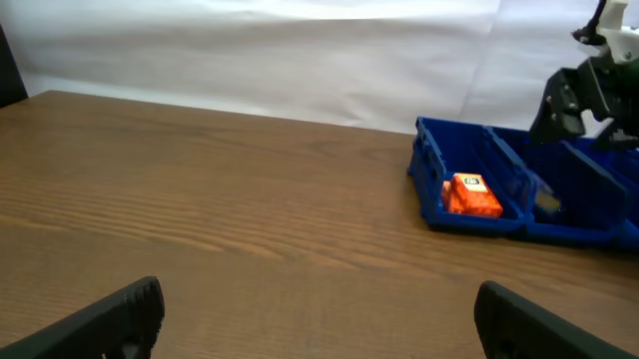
For the spot at (239, 78) versus the spot at (193, 335), closer to the camera is the spot at (193, 335).
The spot at (433, 65) sits 20.8 in from the camera.
The 3D distance between the white backdrop @ (250, 50) and the spot at (193, 335) comes to 18.0 in.
Seen from the camera, the white backdrop @ (250, 50) lies at a depth of 21.7 in.
Measured from the camera, the closer of the spot at (126, 94) and the spot at (493, 153) is the spot at (493, 153).
The distance from the spot at (357, 43) to the spot at (493, 153) is 10.6 in.
Of the two, the spot at (357, 43) and the spot at (372, 207), the farther is the spot at (357, 43).
